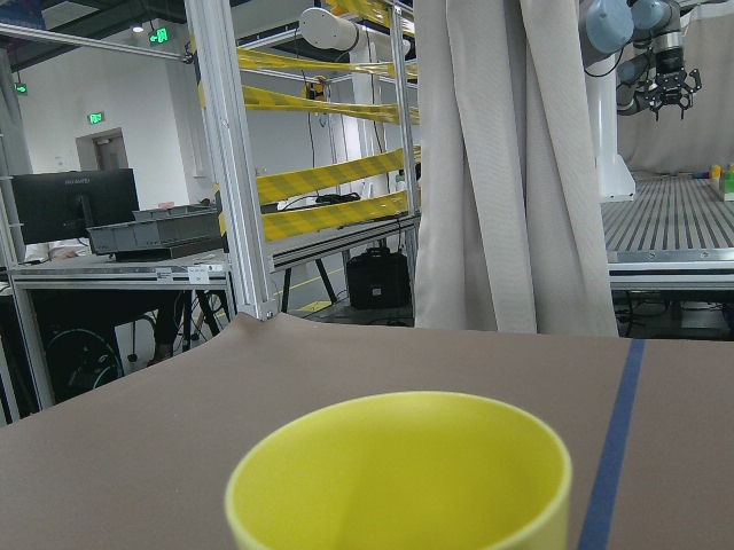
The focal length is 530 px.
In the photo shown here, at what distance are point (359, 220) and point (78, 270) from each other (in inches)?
39.30

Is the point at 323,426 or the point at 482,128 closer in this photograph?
the point at 323,426

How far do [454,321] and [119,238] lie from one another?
4.341 feet

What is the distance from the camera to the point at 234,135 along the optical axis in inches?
22.08

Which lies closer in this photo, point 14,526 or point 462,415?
point 462,415

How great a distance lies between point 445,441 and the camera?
153 millimetres

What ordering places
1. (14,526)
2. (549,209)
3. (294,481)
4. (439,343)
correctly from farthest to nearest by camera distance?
(549,209) → (439,343) → (14,526) → (294,481)

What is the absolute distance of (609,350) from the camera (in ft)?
1.357

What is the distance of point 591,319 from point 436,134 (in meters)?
0.437

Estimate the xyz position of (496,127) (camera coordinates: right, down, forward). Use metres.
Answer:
(0.221, -0.259, 0.919)

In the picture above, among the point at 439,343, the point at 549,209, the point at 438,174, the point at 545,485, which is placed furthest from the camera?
the point at 438,174

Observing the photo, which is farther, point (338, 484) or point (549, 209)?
point (549, 209)

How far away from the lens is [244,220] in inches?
22.87

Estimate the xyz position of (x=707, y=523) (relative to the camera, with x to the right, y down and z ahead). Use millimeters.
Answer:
(137, 99, 214)

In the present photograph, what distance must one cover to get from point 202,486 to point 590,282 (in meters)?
0.755

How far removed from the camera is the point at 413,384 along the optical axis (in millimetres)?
392

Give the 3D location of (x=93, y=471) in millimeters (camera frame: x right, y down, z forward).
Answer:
(-162, 115, 315)

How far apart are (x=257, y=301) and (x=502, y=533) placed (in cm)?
48.3

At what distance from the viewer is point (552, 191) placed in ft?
2.974

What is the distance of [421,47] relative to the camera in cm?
101.1

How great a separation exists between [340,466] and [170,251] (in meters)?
1.726

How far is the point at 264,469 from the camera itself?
0.133 meters

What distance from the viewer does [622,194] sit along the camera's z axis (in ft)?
6.061
